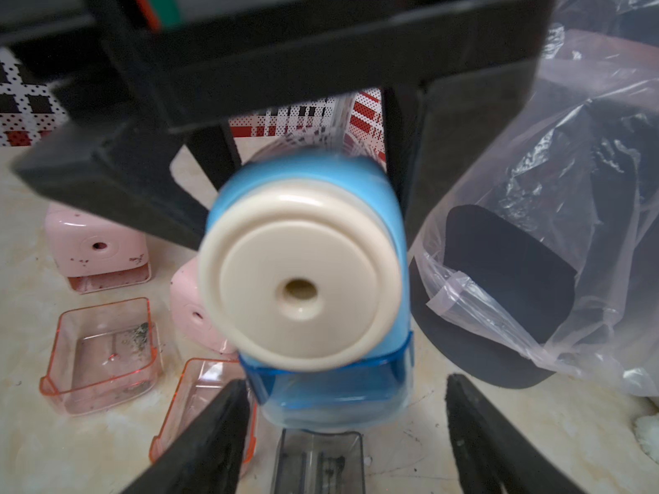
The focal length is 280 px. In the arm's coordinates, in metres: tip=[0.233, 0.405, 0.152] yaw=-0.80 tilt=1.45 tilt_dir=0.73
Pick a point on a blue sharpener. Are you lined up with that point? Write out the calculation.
Blue sharpener: at (305, 276)
Where the gripper would land if it went straight down: (346, 399)
Error right in the image ~ -0.024 m
Error up in the image ~ -0.003 m
Image right, in the arm's axes = (cos(yaw), sin(yaw)) = (cos(-0.80), sin(-0.80)) = (0.697, -0.717)
Image up, in the arm's axes = (-sin(yaw), cos(yaw)) = (0.717, 0.697)
Move = error right * image right + error up * image up = -0.024 * (0.697, -0.717) + (-0.003) * (0.717, 0.697) = (-0.019, 0.015) m
Goal = tip + move = (0.233, 0.405) + (-0.019, 0.015) = (0.214, 0.420) m
Distance to move = sqrt((-0.019)**2 + 0.015**2) = 0.024 m
Lined up (within 0.02 m)? 0.024 >= 0.02, so no
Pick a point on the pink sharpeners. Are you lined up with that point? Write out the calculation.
Pink sharpeners: at (97, 245)
Where the gripper would land if it went straight down: (346, 399)
Error right in the image ~ -0.174 m
Error up in the image ~ 0.121 m
Image right, in the arm's axes = (cos(yaw), sin(yaw)) = (cos(-0.80), sin(-0.80)) = (0.697, -0.717)
Image up, in the arm's axes = (-sin(yaw), cos(yaw)) = (0.717, 0.697)
Move = error right * image right + error up * image up = -0.174 * (0.697, -0.717) + 0.121 * (0.717, 0.697) = (-0.035, 0.209) m
Goal = tip + move = (0.233, 0.405) + (-0.035, 0.209) = (0.198, 0.614) m
Distance to move = sqrt((-0.035)**2 + 0.209**2) = 0.212 m
Lined up (within 0.02 m)? 0.212 >= 0.02, so no
